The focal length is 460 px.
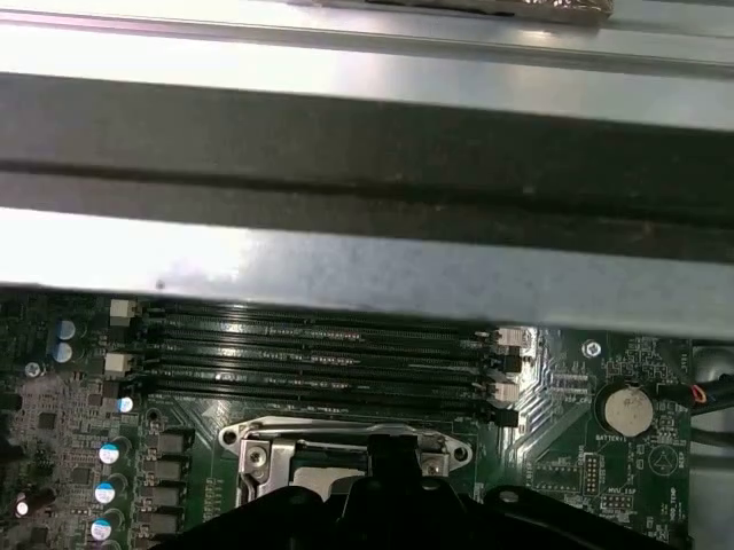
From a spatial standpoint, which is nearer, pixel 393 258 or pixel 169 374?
pixel 393 258

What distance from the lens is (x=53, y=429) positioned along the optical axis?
0.182 m

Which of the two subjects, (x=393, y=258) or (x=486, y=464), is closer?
(x=393, y=258)

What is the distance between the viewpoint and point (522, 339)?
0.563 ft

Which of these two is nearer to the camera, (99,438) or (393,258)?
(393,258)

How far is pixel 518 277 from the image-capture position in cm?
4.0

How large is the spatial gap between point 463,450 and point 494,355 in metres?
0.042

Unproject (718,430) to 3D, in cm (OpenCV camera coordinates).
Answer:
(16.0, 6.8, 20.3)

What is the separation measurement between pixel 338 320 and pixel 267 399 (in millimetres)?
43

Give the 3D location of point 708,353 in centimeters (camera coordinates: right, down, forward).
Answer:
(15.7, 3.3, 20.5)

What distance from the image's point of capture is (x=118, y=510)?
0.180 meters

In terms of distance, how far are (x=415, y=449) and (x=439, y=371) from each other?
0.049 meters

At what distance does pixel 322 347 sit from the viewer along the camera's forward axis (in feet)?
0.608

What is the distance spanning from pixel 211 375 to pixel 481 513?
0.123 m

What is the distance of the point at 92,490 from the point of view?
0.181 metres

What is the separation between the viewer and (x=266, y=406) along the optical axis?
184mm

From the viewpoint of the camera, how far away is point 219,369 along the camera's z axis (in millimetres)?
184
